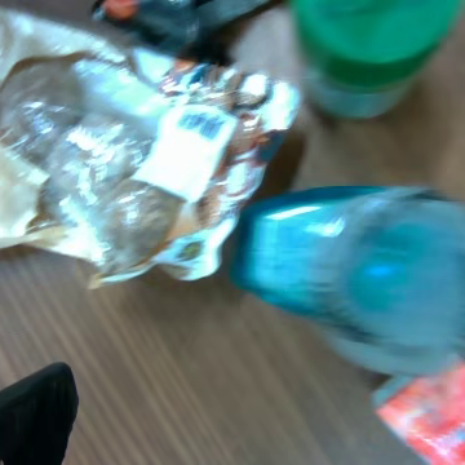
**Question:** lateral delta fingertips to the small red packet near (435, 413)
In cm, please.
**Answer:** 7.8 cm to the right

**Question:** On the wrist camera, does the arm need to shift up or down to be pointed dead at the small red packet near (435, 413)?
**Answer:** down

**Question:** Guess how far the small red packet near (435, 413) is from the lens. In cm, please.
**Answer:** 20.5 cm

